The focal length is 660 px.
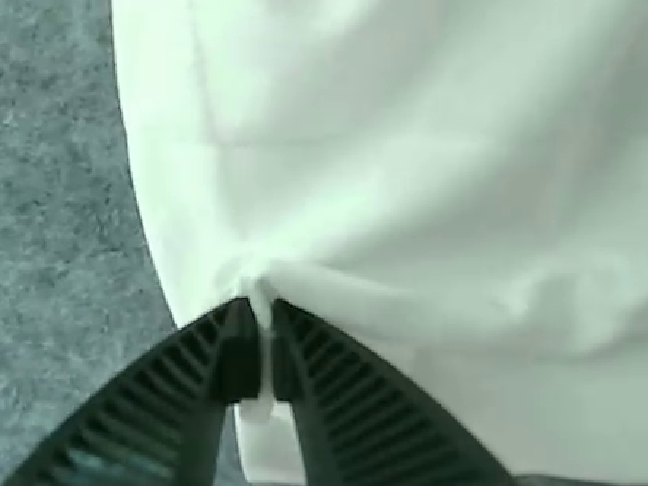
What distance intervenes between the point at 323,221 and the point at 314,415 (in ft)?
0.138

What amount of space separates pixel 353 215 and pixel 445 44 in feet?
0.118

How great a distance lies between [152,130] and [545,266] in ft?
0.265

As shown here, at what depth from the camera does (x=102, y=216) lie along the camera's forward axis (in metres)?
0.138

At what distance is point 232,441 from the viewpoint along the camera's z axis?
5.80 inches

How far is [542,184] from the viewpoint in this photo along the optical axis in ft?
0.409

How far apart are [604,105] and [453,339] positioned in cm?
5.2

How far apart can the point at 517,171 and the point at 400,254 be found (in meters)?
0.027

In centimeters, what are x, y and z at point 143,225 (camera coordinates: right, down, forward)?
(-3.7, -0.4, 13.6)

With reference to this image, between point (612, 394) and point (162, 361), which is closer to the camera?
point (162, 361)

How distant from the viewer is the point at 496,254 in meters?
0.128

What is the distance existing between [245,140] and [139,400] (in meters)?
0.054

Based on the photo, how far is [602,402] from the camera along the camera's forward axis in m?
0.131

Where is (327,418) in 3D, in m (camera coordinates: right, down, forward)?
(0.000, 0.026, 0.098)

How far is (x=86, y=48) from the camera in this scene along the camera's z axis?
0.130m

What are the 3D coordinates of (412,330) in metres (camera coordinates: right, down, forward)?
(0.017, 0.017, 0.131)

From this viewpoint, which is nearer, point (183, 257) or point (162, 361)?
point (162, 361)

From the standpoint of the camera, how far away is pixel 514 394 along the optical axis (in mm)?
133

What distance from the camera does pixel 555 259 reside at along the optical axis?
127 millimetres

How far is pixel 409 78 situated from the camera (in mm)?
123
